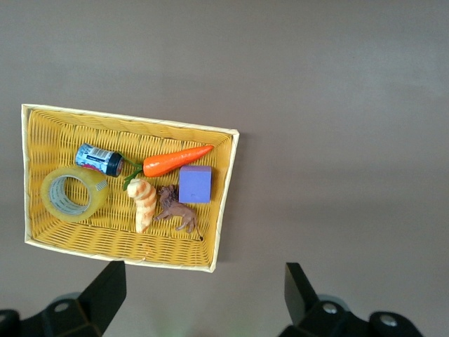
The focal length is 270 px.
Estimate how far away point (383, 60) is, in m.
0.535
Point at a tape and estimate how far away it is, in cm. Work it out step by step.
Position in the image: (58, 203)
Endpoints: (74, 167), (74, 221)
Apparent span = 221 − 167 = 54 px
Actual span ≈ 11.1 cm
Distance = focal length × actual span / apparent span = 270 × 11.1 / 54 = 55.5 cm
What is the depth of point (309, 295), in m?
0.115
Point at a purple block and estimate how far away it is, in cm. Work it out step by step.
Position in the image: (195, 178)
Endpoints: (195, 166), (195, 202)
Apparent span = 202 − 166 = 36 px
Actual span ≈ 7.1 cm
Distance = focal length × actual span / apparent span = 270 × 7.1 / 36 = 53.2 cm
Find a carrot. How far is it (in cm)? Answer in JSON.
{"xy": [158, 165], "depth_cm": 53.3}
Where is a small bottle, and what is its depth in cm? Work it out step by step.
Position in the image: (106, 161)
Endpoints: (96, 170), (102, 149)
Apparent span = √((102 − 96)² + (170 − 149)²) = 22 px
Actual span ≈ 4.2 cm
Distance = focal length × actual span / apparent span = 270 × 4.2 / 22 = 51.5 cm
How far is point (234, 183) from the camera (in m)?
0.582
